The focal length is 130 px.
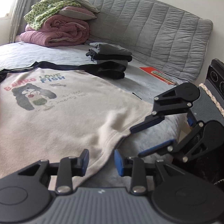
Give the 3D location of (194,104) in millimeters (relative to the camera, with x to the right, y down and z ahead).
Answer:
(137, -14, 182)

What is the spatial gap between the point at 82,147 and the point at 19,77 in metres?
0.322

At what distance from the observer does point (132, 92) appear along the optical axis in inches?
16.78

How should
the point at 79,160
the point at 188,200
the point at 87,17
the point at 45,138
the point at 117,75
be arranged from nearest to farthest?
the point at 188,200, the point at 79,160, the point at 45,138, the point at 117,75, the point at 87,17

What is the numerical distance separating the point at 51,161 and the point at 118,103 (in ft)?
0.736

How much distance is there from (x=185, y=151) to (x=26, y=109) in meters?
0.289

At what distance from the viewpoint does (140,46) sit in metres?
0.946

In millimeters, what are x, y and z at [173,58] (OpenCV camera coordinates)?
(467, -412, 836)

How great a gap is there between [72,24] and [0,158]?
3.970 feet

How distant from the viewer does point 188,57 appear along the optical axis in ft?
2.545

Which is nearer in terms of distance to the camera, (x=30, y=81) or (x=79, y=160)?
(x=79, y=160)

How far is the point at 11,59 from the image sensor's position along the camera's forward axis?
48.7 cm

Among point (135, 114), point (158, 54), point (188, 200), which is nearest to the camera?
point (188, 200)

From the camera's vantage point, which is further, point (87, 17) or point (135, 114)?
point (87, 17)

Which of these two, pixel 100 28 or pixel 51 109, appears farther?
pixel 100 28

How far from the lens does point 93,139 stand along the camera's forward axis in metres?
0.202

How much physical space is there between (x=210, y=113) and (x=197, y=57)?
2.799ft

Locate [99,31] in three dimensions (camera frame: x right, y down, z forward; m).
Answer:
(-0.107, -0.802, 1.092)

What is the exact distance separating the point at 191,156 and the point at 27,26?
1.604 metres

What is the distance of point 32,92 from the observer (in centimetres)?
27.2

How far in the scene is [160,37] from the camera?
0.846 meters

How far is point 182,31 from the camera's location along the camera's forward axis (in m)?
0.749

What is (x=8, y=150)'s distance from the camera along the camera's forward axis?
135mm
